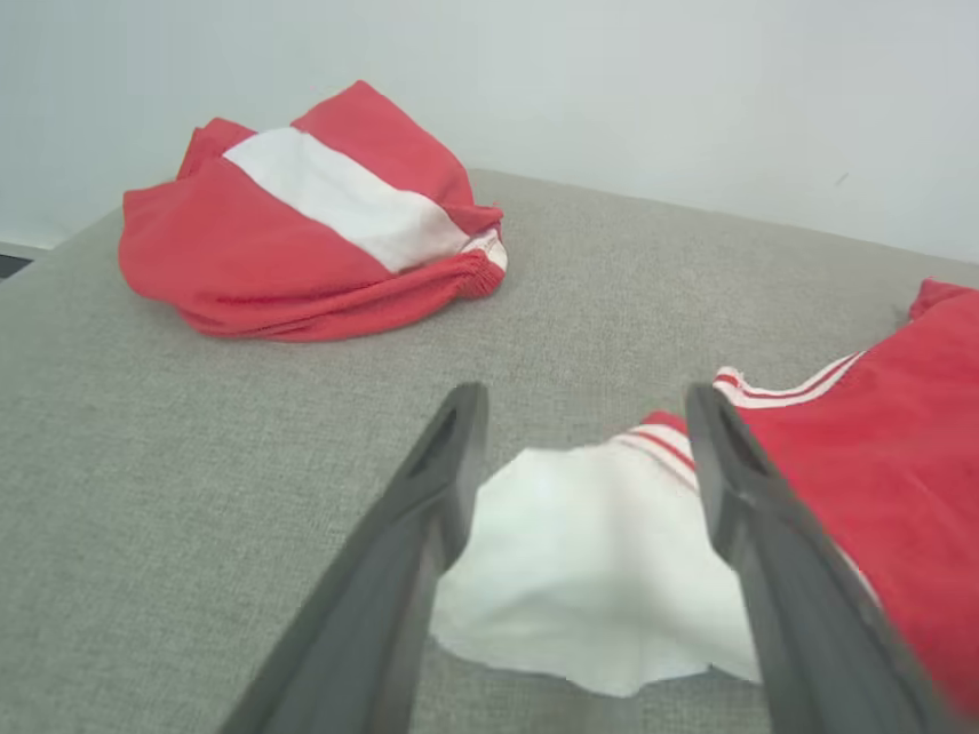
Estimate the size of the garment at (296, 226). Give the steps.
Real size ≈ 17.0 cm
Opposite edges: (123, 272), (468, 181)
Size in the image = sqrt((468 - 123)^2 + (272 - 181)^2) = 357 px
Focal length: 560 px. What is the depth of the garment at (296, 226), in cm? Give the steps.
Depth = focal length * real size / size in the image = 560 * 17.0 / 357 = 26.7 cm
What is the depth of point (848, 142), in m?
0.582
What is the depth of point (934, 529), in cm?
17.8
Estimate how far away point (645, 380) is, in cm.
25.9
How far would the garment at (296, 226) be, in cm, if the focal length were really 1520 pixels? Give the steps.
Depth = focal length * real size / size in the image = 1520 * 17.0 / 357 = 72.4 cm
